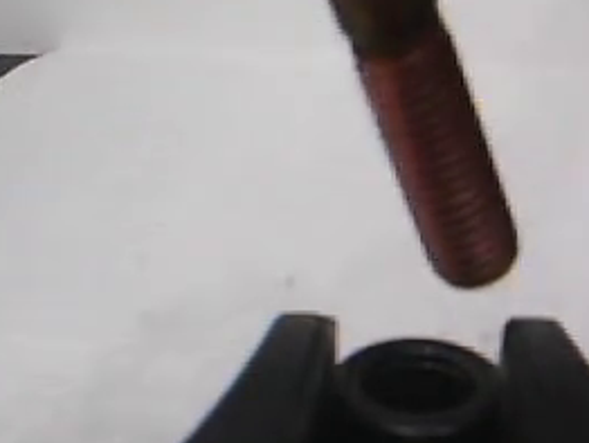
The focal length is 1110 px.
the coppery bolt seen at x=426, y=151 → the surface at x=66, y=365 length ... 42 cm.
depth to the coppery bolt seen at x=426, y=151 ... 11 cm.
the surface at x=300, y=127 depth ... 72 cm.
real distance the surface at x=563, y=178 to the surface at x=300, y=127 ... 19 cm.
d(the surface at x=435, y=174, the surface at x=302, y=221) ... 49 cm.
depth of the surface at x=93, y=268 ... 58 cm.
